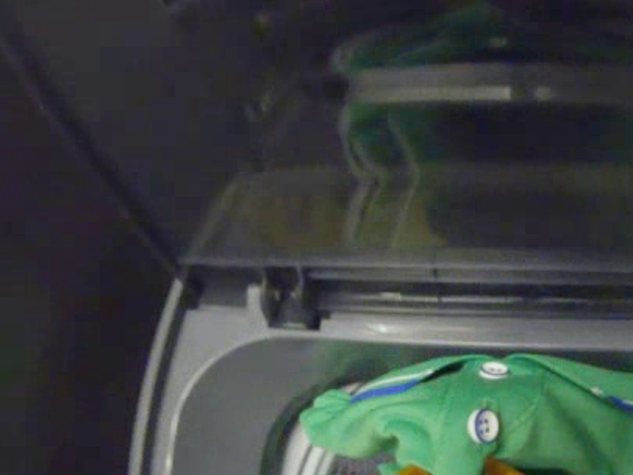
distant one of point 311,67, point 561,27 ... Point 311,67.
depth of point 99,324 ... 28.4 cm.
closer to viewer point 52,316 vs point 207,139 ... Point 207,139.
